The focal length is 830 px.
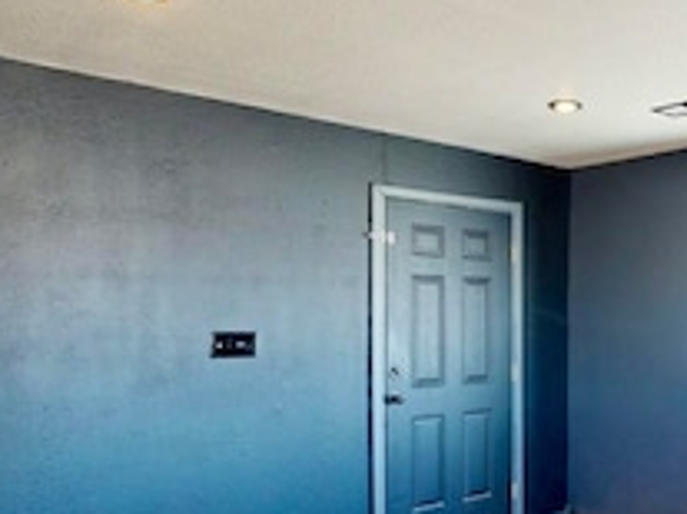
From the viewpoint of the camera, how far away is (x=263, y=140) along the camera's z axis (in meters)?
4.32

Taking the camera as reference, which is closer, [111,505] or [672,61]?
[672,61]

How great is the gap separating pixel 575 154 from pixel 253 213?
190 cm

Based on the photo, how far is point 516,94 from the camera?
3.66m

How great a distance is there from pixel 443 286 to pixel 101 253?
1.75 meters

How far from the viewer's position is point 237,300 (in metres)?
4.20

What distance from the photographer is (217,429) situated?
4102 millimetres

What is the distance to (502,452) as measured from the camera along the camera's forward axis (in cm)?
494

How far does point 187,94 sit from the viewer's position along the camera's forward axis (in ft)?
13.6

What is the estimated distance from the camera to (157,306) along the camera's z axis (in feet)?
13.2

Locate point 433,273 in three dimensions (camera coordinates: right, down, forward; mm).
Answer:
(531, 94, 4761)

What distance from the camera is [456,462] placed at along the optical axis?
4757 millimetres

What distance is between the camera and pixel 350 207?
450 centimetres

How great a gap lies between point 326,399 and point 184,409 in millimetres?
682

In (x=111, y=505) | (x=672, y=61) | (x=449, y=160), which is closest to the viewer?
(x=672, y=61)

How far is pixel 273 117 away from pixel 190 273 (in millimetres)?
856

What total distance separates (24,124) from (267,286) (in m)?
1.15

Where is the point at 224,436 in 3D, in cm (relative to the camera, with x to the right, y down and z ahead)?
(-49, 83, 412)

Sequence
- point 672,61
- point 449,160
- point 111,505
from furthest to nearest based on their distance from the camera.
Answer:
point 449,160
point 111,505
point 672,61

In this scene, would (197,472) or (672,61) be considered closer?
(672,61)

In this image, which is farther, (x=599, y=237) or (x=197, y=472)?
(x=599, y=237)

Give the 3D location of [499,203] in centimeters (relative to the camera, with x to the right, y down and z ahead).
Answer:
(96, -32, 502)

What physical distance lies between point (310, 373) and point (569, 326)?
1.83 metres
